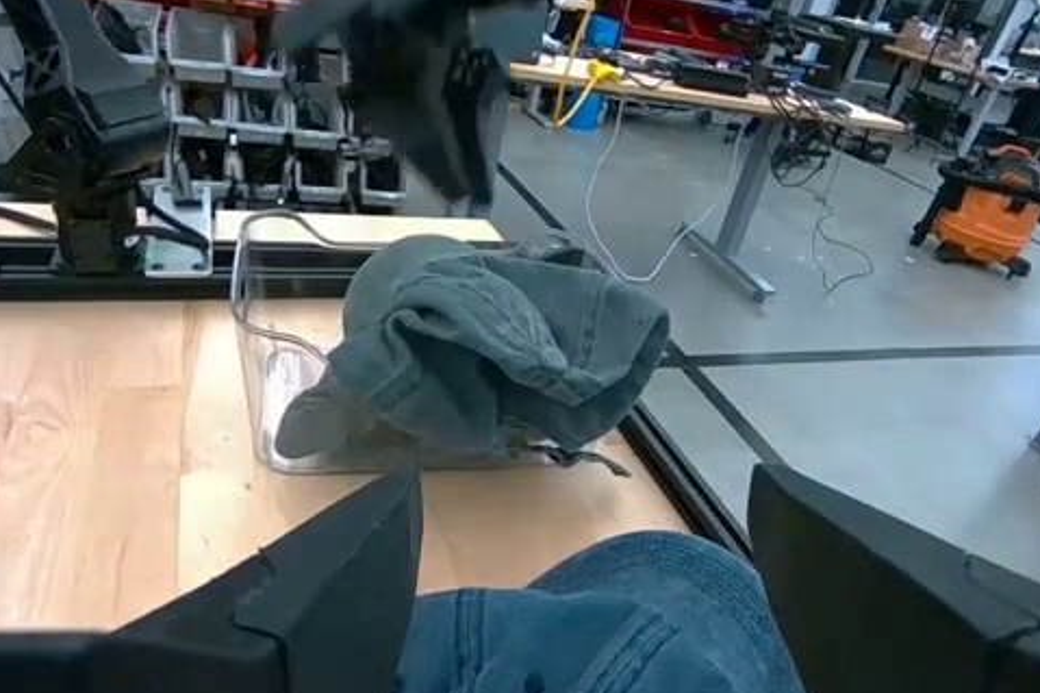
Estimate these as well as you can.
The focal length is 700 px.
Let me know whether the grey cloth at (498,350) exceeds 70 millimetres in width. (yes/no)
Yes.
